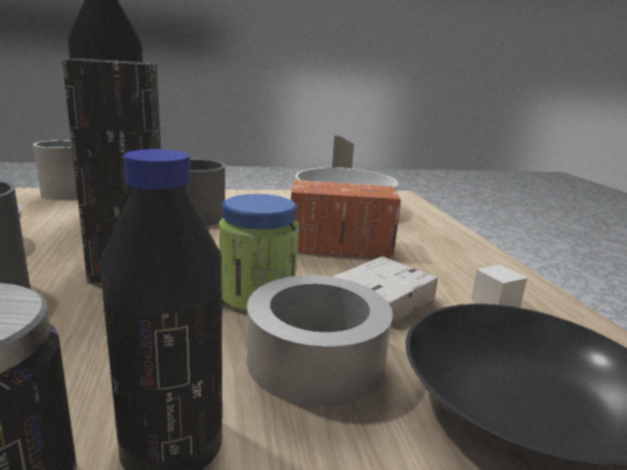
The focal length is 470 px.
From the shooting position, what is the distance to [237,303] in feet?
1.413

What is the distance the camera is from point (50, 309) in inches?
16.52

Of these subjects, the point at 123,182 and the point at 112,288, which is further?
the point at 123,182

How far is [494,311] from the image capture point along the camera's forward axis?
0.405m

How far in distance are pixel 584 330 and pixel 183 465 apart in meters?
0.316

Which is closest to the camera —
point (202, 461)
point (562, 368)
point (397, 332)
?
point (202, 461)

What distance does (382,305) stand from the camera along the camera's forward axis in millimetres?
363

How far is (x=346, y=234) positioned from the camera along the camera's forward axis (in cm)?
57.3

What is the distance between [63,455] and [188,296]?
101 millimetres

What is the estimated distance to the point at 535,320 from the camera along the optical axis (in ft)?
1.305

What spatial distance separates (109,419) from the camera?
29.9cm

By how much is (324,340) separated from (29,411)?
0.556 feet

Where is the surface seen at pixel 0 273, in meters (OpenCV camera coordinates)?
(-0.267, 0.033, 0.403)

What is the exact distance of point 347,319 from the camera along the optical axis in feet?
1.291

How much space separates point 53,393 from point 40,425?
0.55 inches

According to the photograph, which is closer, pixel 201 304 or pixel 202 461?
pixel 201 304

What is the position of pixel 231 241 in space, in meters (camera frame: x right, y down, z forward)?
(-0.072, 0.006, 0.414)

